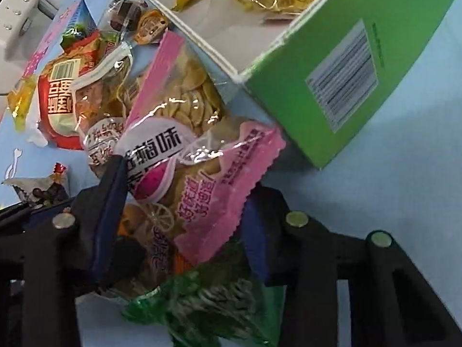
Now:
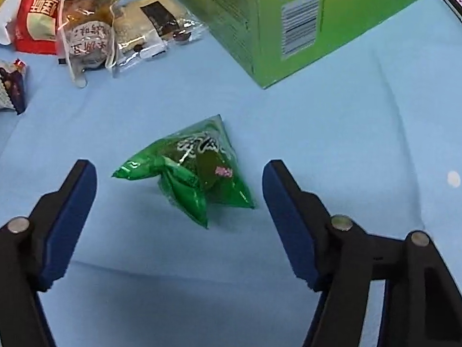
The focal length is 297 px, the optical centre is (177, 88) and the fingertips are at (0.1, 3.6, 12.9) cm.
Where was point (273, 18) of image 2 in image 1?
[301, 98]
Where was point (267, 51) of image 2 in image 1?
[307, 139]
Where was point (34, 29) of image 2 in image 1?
[59, 129]
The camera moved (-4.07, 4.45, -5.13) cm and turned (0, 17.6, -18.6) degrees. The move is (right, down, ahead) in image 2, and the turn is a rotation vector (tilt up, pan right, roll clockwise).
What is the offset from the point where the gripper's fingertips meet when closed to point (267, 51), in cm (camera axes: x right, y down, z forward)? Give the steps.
Same point in image 1: (307, 139)
Lens distortion: significant, but it mostly cancels in the depth
Corrected for the turn = (307, 139) rotated by (0, -17.6, 18.6) degrees = (189, 157)
Disparity in y = 157 - 51 = 106 px
Pixels from centre = 157 - 88 = 69 px
Depth = (focal length * move down - pixels from centre * move ahead) / disparity = (297 * 4.45 - 69 * (-5.13)) / 106 = (1321.65 - (-353.97)) / 106 = 1675.62 / 106 = 15.8 cm
Right of the camera ≈ 5.0 cm
Down from the camera ≈ -2.0 cm
From the fingertips = (right, down, depth) - fingertips = (5.0, -2.0, 15.8) - (0.1, 3.6, 12.9) = (4.9, -5.6, 2.9) cm
Between the fingers? no
